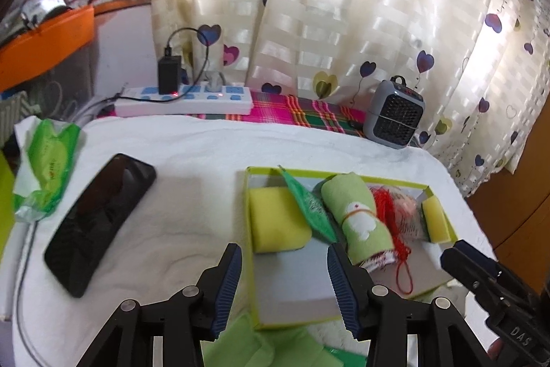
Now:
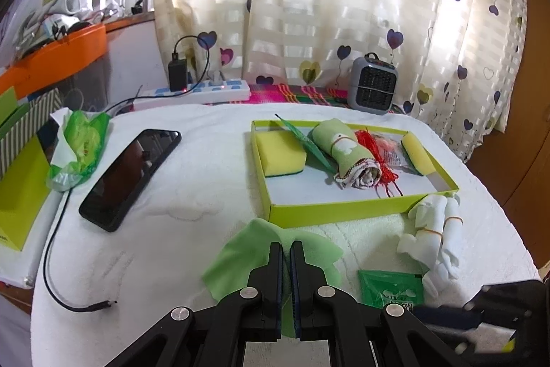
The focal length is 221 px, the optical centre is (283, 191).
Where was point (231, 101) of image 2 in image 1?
[228, 115]
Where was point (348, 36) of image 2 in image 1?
[375, 52]
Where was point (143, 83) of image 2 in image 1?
[130, 80]
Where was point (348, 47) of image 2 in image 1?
[374, 65]
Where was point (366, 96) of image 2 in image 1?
[386, 128]
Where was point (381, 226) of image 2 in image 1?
hidden
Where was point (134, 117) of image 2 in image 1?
[111, 128]
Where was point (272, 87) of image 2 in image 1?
[279, 99]
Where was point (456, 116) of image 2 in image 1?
[468, 148]
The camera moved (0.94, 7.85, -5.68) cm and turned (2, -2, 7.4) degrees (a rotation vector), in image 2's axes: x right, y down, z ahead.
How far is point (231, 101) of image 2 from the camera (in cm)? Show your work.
Match in image 1: (228, 115)
Lens distortion: too large to triangulate
Estimated depth ≈ 42.2 cm
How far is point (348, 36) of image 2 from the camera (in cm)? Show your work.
Match in image 1: (375, 52)
Lens distortion: too large to triangulate
Estimated depth ≈ 43.6 cm
